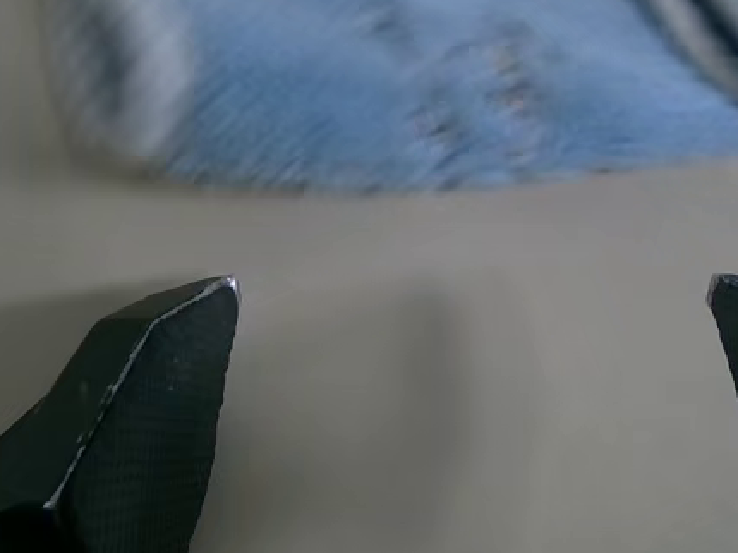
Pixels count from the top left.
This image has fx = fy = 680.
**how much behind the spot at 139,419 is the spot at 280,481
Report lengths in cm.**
2.7

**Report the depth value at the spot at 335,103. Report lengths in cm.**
12.9

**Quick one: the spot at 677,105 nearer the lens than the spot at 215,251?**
no

